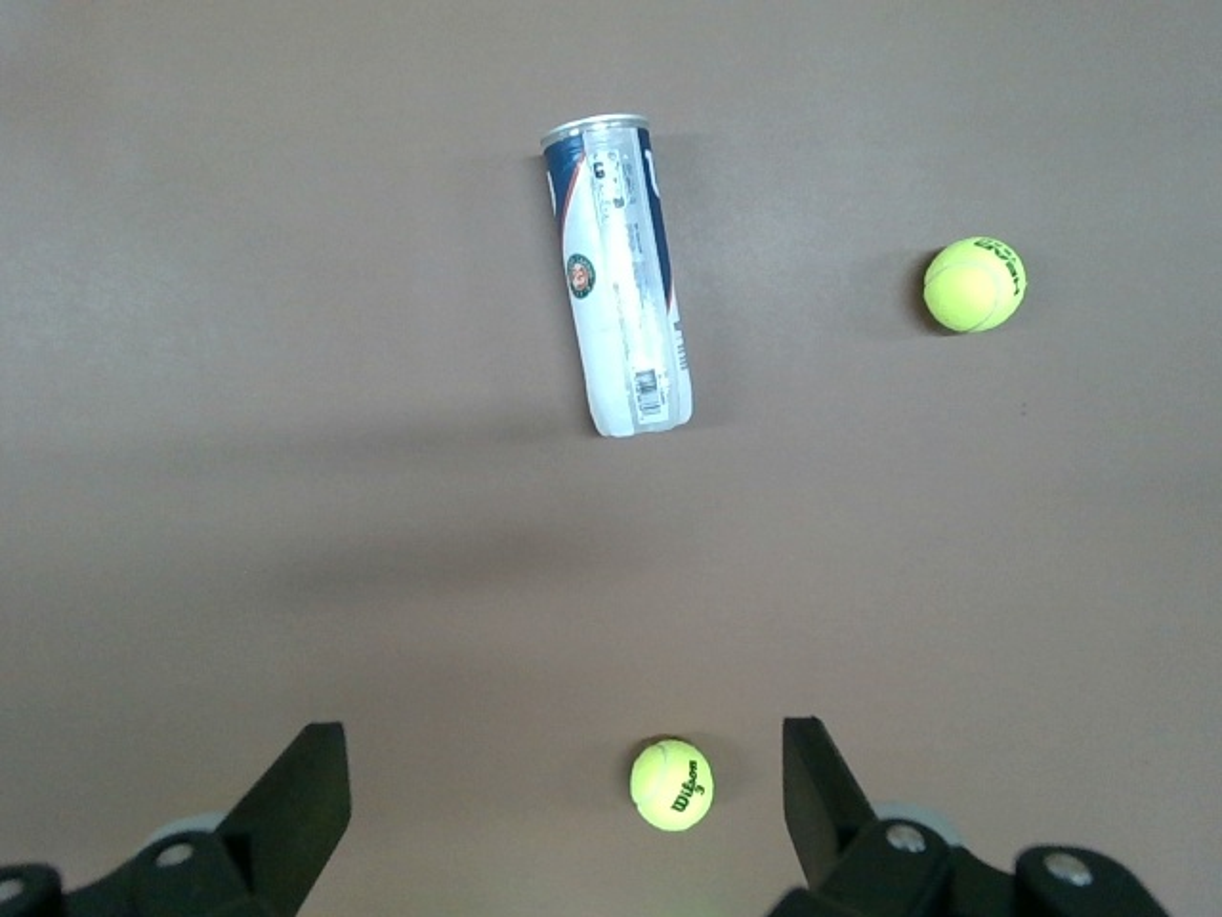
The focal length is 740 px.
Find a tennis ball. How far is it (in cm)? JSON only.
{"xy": [978, 276], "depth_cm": 50.1}
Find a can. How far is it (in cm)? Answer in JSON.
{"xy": [600, 157], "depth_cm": 47.6}
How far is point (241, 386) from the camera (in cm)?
57.4
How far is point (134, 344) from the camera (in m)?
0.567
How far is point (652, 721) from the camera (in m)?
0.625
